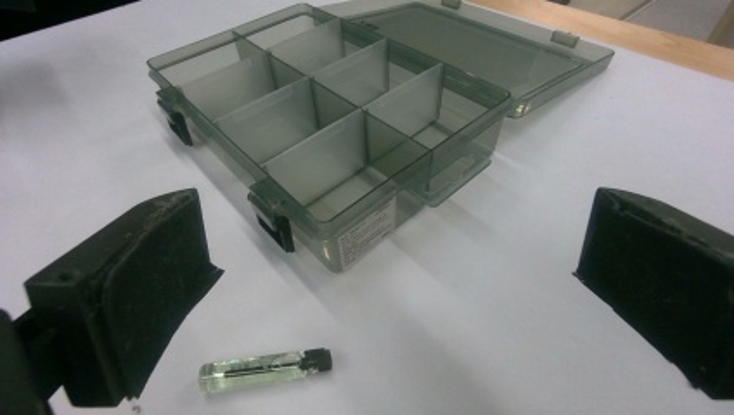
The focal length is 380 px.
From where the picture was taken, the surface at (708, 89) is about twenty-six centimetres away.
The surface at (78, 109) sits twenty-nine centimetres from the camera.
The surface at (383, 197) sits sixteen centimetres from the camera.
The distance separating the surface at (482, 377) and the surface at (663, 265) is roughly ten centimetres.
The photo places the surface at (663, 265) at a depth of seven centimetres.
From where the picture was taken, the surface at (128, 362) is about six centimetres away.
